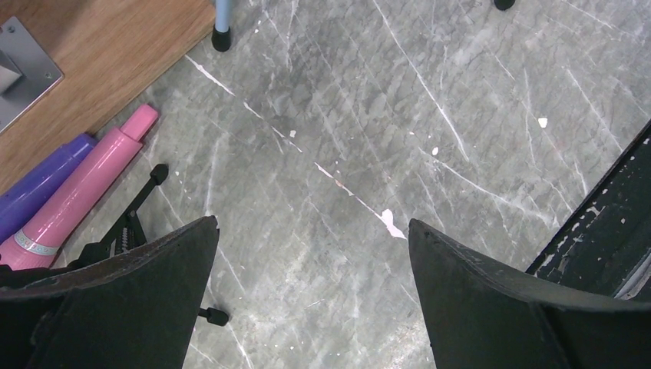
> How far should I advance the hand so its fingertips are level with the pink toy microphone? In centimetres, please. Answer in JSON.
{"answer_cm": 6.6}
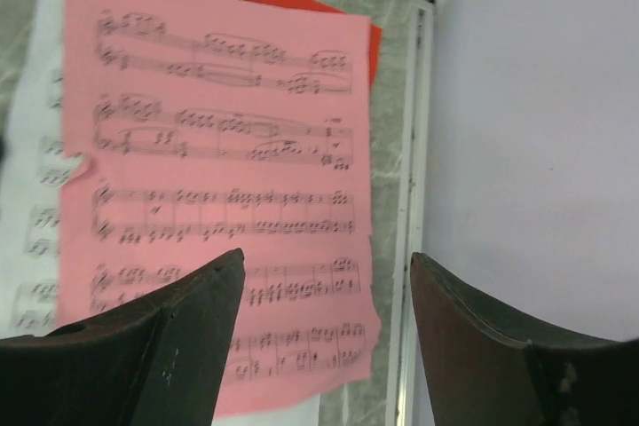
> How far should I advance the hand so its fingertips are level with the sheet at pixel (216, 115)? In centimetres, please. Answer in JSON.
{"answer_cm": 14.6}
